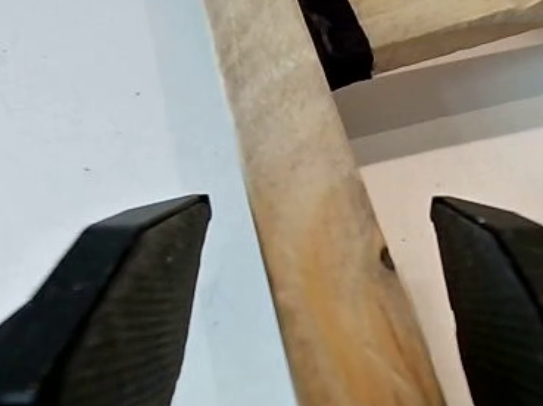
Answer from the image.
1. depth from camera for the surface at (504, 33)
Measure in m. Just the number.
0.10
2. Depth to the leg at (308, 221), please. Measure in m. Just the number.
0.08
3. Out of the surface at (536, 186) and the surface at (399, 283), which is closer in?
surface at (399, 283)
